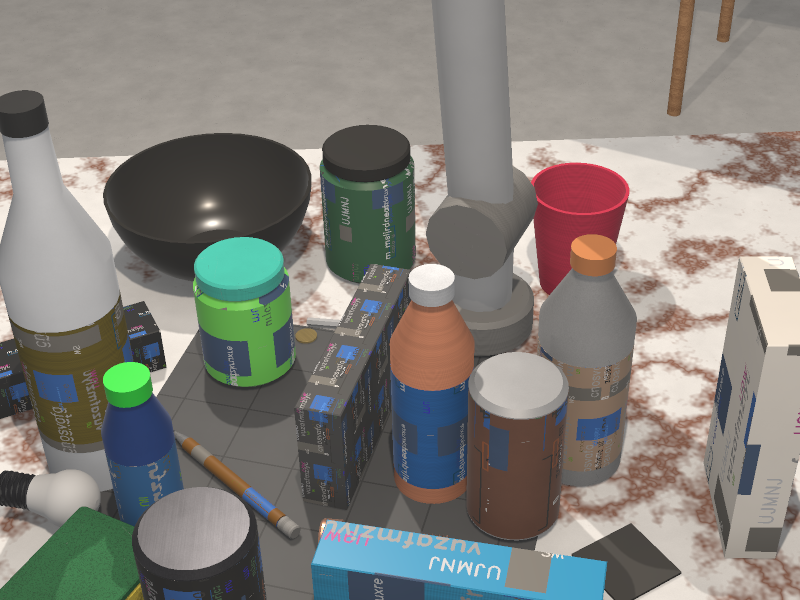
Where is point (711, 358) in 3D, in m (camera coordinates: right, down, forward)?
(0.256, 0.048, 1.031)

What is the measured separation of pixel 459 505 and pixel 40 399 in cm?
30.5

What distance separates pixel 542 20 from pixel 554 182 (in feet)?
6.461

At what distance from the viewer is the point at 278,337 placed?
0.990 metres

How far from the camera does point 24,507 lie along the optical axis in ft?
2.911

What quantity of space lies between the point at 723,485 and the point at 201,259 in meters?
0.425

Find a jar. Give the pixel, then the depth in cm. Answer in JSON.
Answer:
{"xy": [367, 200], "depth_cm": 106.2}

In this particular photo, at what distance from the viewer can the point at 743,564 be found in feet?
2.812

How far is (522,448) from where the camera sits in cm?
81.8

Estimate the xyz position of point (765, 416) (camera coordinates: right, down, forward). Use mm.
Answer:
(227, 73, 782)

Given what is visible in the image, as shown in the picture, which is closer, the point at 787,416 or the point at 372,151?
the point at 787,416

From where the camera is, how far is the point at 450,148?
95.0 centimetres

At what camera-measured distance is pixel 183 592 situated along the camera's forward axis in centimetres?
72.4

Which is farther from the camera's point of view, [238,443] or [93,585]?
[238,443]

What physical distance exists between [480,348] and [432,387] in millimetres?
194

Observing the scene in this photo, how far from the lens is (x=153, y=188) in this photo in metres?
1.179

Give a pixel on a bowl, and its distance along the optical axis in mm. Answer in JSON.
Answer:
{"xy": [206, 197], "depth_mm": 1202}

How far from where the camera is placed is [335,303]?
1102mm

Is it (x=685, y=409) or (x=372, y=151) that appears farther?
(x=372, y=151)
